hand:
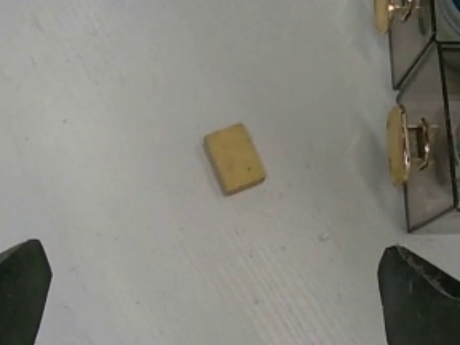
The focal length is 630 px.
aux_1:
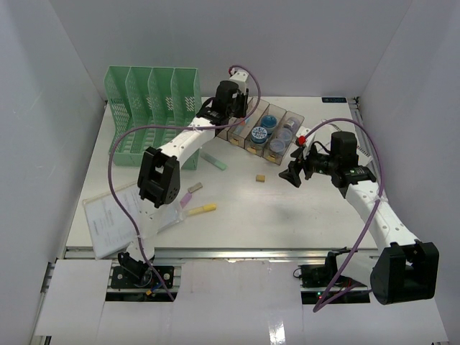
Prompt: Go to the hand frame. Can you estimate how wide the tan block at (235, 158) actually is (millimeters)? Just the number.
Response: 24

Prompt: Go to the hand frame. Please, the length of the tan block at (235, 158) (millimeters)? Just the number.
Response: 36

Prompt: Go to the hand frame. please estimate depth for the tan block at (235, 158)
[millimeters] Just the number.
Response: 323

